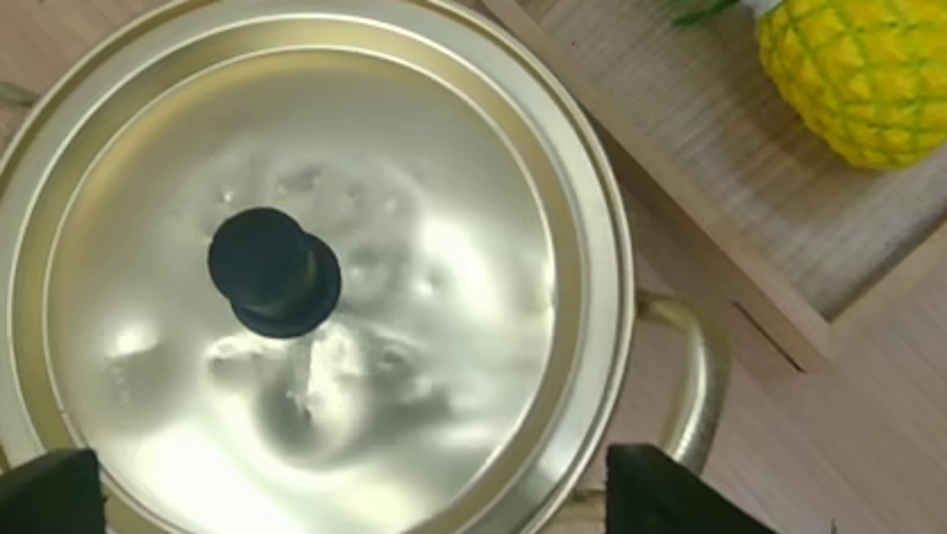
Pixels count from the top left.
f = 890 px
Input: Does the black knob measure wider than 5 cm across? Answer yes or no.
Output: No
Input: What is the longest measurement of the black knob? Tell me briefly.
Output: The estimate for the length of the black knob is 3.4 cm.
Input: i need the depth for the black knob
Tell me briefly.
Output: The depth of the black knob is 19.5 cm.
